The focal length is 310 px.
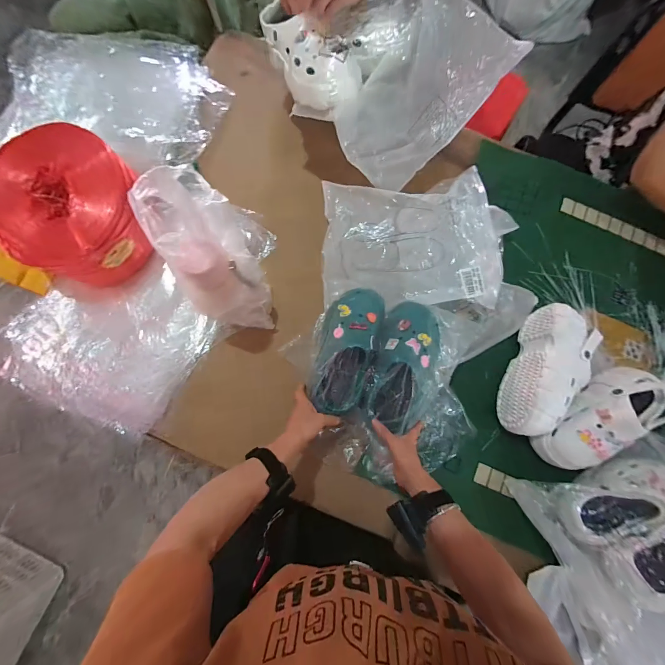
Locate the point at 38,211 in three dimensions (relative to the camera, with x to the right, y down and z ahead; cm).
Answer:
(-55.1, -22.7, 57.3)

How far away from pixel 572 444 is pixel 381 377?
1.288 ft

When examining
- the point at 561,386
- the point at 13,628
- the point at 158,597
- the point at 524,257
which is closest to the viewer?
the point at 158,597

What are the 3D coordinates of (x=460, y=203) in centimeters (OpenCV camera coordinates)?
(27.4, -27.5, 65.1)

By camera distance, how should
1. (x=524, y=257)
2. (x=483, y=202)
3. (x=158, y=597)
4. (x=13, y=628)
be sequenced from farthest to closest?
(x=13, y=628), (x=524, y=257), (x=483, y=202), (x=158, y=597)

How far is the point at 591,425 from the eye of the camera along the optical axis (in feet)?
1.864

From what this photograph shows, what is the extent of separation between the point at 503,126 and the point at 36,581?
2.400 meters

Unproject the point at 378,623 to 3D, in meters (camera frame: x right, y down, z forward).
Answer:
(0.034, 0.211, 0.222)

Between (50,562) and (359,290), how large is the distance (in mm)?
1577

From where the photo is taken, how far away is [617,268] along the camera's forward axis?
2.407 feet

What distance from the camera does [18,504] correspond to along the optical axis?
115.6 cm

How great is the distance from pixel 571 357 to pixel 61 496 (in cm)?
171.5

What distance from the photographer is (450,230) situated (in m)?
0.639

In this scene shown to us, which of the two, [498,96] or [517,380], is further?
[498,96]

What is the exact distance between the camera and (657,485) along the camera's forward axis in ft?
1.915

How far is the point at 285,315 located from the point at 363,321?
1.126ft

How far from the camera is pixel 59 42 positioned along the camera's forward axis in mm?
690

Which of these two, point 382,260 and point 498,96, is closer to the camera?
point 382,260

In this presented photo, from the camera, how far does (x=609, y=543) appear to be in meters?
0.527

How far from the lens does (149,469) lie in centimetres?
129.3

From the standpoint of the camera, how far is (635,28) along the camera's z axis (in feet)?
2.792

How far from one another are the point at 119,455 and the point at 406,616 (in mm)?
1416

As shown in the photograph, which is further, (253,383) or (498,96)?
(498,96)
